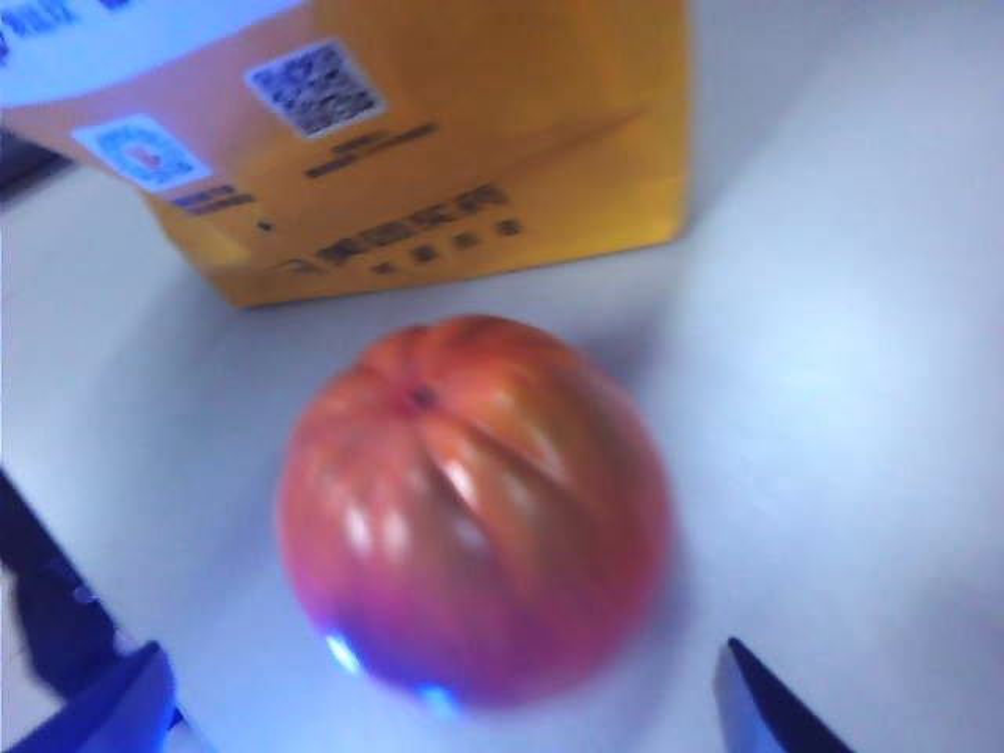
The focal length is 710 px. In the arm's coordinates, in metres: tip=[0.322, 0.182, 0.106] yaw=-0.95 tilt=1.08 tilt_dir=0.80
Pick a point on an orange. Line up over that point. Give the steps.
Orange: pixel (472, 509)
Where the gripper would land: (505, 673)
Gap right in the picture ≈ 0.001 m
Gap up in the picture ≈ 0.022 m
Picture right, in the arm's axes = (cos(yaw), sin(yaw)) = (cos(-0.95), sin(-0.95)) = (0.582, -0.813)
Picture up, in the arm's axes = (-sin(yaw), cos(yaw)) = (0.813, 0.582)
Move = gap right × picture right + gap up × picture up = 0.001 × (0.582, -0.813) + 0.022 × (0.813, 0.582) = (0.018, 0.012) m
Goal = tip + move = (0.322, 0.182) + (0.018, 0.012) = (0.340, 0.194) m
Distance to move = √(0.018² + 0.012²) = 0.022 m
Lined up before moving (within 0.02 m)? 0.022 ≥ 0.02, so no
